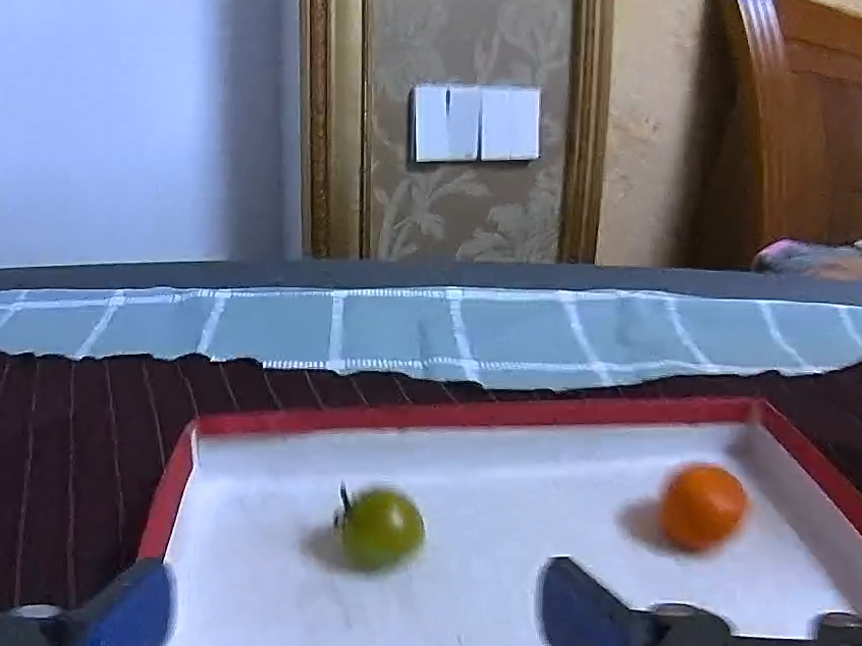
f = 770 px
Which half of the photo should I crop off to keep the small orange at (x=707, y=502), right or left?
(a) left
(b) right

a

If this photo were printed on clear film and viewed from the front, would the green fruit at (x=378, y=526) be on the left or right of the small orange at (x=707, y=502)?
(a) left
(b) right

a

